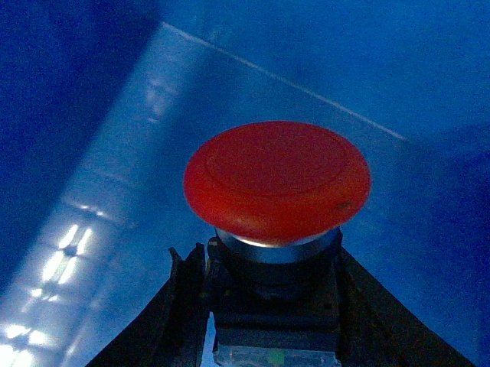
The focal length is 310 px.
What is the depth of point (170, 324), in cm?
6.9
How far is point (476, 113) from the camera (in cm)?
21.0
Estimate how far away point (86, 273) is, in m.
0.182
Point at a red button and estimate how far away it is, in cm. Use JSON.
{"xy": [276, 179], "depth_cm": 6.5}
